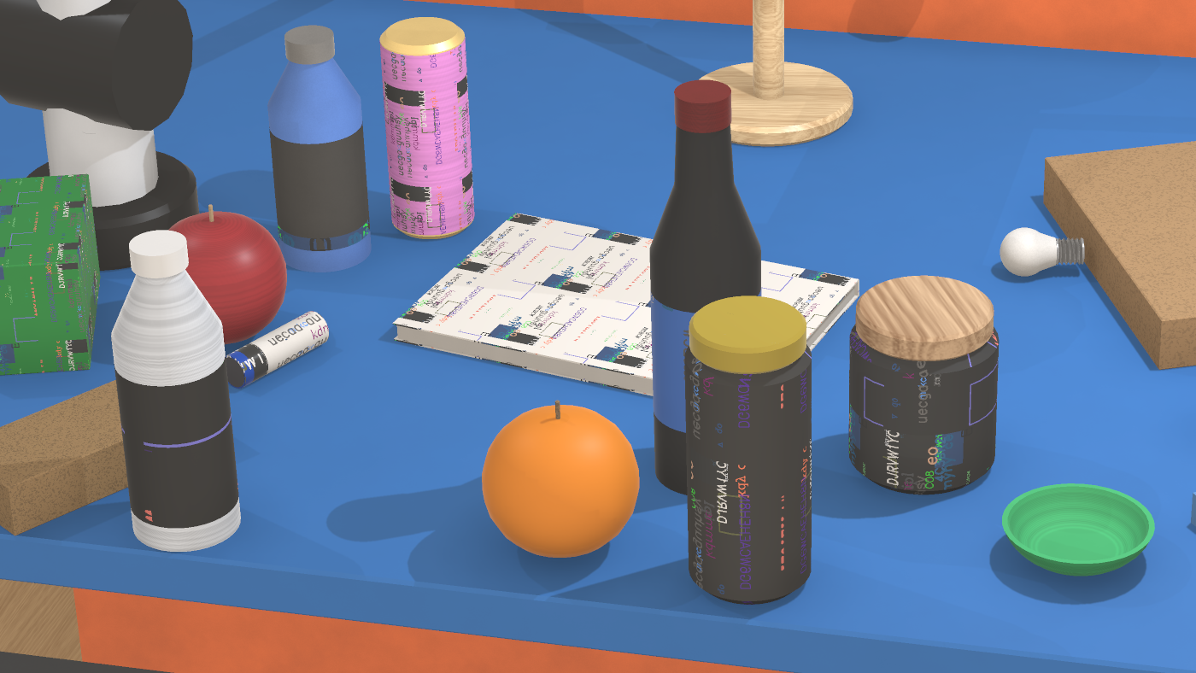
Query: Give me the range from the camera to the bottle @ (174, 403).
A. 3.01 m B. 1.74 m C. 5.20 m D. 9.00 m
Result: B
Query: From this vantage point, how far off is the jar @ (748, 449)?
A. 1.67 m B. 3.25 m
Result: A
Query: Tell me the distance from the camera to the bowl @ (1077, 528).
A. 1.77 m B. 0.95 m C. 0.51 m
Result: A
Query: Depth reading at pixel (1162, 484)?
A. 1.82 m B. 3.55 m C. 6.96 m
Result: A
Query: Depth to pixel (266, 285), please.
A. 3.26 m B. 1.96 m
Result: B
Query: Judge whether pixel (387, 83) lies more than 1.5 m away from the camera.
A. Yes B. No
Result: A
Query: Checking: how far is the jar @ (748, 449) from the bowl @ (1077, 528)?
A. 0.73 m B. 0.32 m C. 0.48 m D. 0.21 m
Result: D
